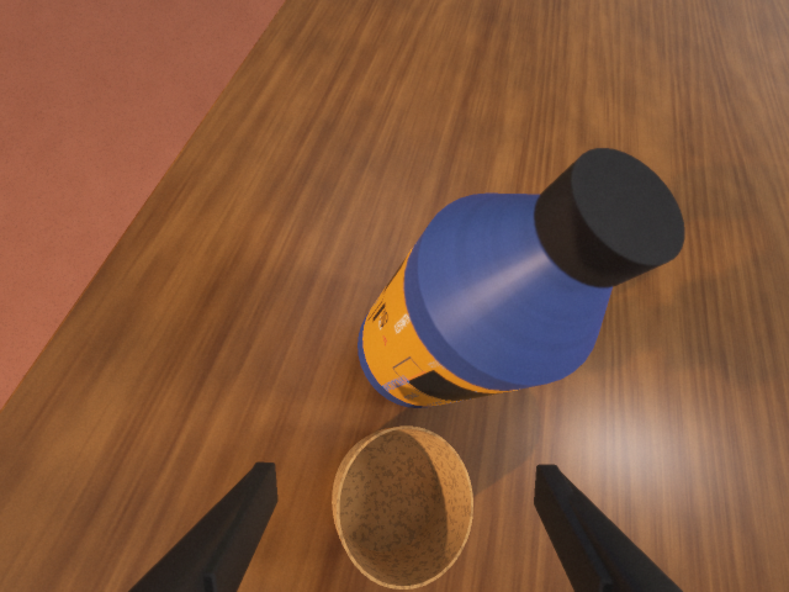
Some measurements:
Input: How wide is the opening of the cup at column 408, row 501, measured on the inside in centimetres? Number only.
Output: 5.4
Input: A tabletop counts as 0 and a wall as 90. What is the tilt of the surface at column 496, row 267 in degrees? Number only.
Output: 54
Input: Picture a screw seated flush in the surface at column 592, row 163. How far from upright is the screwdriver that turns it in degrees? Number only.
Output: 0
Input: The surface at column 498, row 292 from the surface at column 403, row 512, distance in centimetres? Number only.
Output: 13.0
